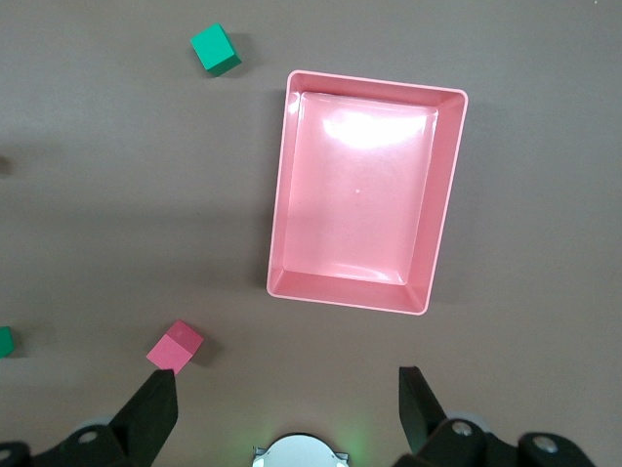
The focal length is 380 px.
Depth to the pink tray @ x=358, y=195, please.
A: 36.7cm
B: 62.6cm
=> B
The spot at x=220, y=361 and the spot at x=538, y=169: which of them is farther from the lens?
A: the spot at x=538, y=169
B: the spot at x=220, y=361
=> B
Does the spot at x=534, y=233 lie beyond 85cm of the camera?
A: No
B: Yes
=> A
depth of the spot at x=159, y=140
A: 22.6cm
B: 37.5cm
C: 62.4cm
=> C
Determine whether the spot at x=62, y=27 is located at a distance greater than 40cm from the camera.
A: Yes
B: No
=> A
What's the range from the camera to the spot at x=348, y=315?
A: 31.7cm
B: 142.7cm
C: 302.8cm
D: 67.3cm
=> D
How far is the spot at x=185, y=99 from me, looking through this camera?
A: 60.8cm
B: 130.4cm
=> A
